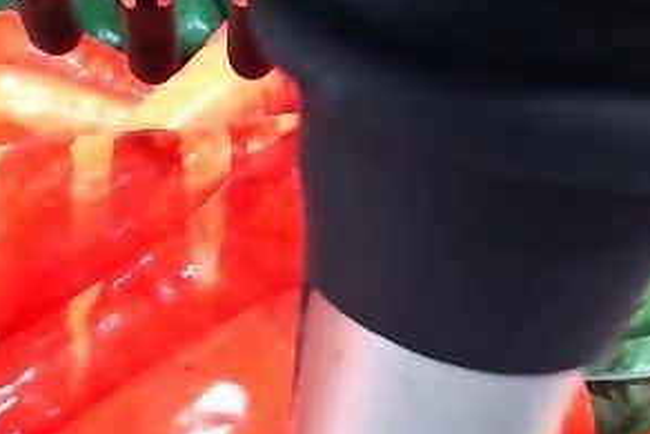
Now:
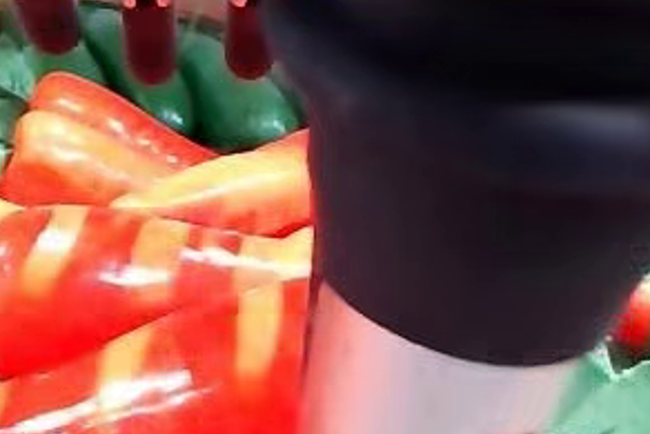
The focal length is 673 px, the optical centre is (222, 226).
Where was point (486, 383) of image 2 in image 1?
on the gripper
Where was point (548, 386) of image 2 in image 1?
on the gripper
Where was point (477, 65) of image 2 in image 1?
on the gripper
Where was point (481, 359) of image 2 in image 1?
on the gripper
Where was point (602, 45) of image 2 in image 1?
on the gripper
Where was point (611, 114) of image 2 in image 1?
on the gripper
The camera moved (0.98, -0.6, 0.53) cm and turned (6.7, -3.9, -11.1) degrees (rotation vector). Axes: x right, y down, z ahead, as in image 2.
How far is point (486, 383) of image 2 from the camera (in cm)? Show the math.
Same point in image 1: it moves with the camera, so can't triangulate
Estimated depth ≈ 6.4 cm
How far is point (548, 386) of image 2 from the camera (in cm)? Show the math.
Same point in image 1: it moves with the camera, so can't triangulate
Estimated depth ≈ 6.7 cm
